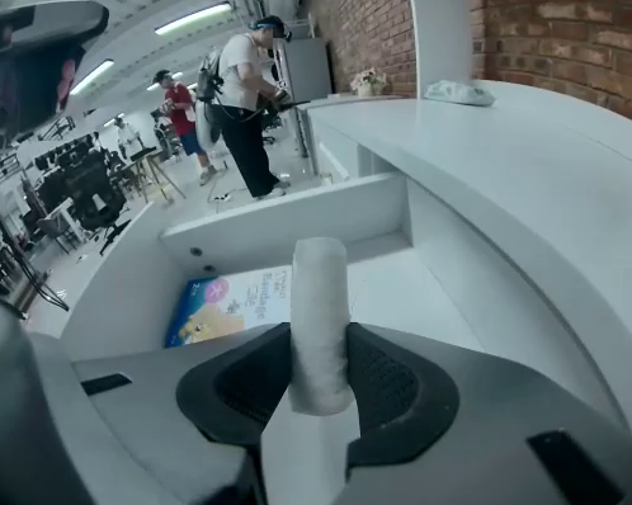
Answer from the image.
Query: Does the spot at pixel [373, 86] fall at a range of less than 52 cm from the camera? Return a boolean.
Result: false
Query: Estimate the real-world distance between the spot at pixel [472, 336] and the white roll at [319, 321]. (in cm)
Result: roughly 14.3 cm
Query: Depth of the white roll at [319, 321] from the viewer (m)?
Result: roughly 0.102 m
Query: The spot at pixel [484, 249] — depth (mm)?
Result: roughly 107 mm
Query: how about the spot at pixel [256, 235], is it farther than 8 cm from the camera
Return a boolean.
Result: true
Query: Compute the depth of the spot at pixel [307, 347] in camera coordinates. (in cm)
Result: roughly 10.2 cm
